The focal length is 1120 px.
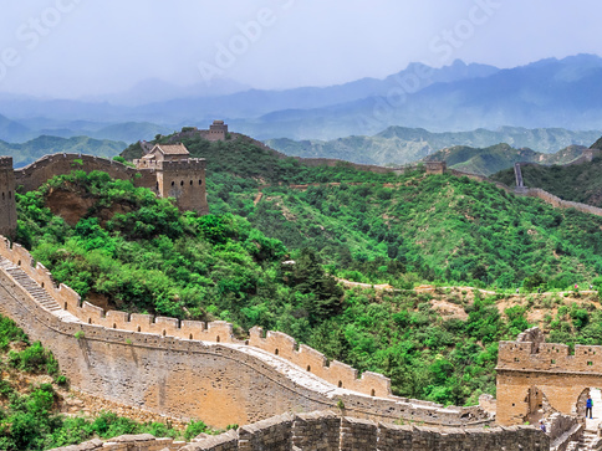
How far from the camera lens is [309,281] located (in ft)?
128

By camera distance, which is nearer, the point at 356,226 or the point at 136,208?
the point at 136,208

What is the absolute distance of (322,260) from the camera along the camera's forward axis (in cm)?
5177

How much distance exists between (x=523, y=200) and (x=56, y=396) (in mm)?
52742

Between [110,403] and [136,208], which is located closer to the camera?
[110,403]

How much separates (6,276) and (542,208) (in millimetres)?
51179

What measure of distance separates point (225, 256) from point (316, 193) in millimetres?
37332

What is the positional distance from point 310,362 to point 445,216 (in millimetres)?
44148

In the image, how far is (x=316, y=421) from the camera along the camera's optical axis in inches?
443

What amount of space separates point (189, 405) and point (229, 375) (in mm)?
1341

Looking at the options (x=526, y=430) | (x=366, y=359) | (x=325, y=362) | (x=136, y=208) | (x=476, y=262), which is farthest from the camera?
(x=476, y=262)

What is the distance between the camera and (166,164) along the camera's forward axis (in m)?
45.2

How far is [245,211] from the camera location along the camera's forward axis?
6998 centimetres

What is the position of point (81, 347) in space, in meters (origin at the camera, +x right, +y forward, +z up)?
(-5.15, 26.40, -2.87)

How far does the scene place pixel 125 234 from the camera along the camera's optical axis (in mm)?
38670

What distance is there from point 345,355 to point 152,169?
1577 centimetres

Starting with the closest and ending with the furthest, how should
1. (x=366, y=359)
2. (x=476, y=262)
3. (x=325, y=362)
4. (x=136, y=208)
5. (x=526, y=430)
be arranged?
(x=526, y=430) < (x=325, y=362) < (x=366, y=359) < (x=136, y=208) < (x=476, y=262)

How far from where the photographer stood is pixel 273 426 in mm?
10608

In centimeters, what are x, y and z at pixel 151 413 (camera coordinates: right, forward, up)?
(-344, 2560, -431)

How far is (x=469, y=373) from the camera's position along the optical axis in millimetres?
34062

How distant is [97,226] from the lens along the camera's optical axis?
3800 cm

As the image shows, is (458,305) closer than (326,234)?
Yes

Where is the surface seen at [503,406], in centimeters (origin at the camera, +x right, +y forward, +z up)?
(471, 2573, -422)
